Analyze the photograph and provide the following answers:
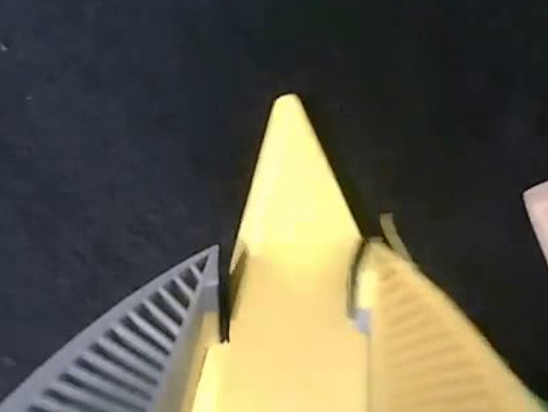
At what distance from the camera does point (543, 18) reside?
0.102 m

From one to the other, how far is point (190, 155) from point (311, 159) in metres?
0.024

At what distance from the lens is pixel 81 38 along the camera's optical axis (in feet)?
0.366

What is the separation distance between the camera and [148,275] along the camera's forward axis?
12.9 cm

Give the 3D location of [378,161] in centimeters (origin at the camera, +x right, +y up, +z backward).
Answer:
(2.0, 0.8, -11.5)

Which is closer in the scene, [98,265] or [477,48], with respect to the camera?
[477,48]

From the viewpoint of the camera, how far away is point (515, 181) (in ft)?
0.372

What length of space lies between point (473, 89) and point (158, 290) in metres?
0.066

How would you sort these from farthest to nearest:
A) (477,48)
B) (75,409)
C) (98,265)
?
(98,265) → (477,48) → (75,409)

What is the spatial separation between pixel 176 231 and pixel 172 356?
1.33 inches

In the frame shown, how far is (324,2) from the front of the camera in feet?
0.348

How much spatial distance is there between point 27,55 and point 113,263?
0.149 feet

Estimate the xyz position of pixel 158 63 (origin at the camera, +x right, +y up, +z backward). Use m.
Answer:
(-0.022, 0.027, -0.112)

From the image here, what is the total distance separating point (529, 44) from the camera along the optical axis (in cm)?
10.4

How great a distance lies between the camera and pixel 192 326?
105 mm

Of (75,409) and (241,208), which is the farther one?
(241,208)

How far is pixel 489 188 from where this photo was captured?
0.114 m
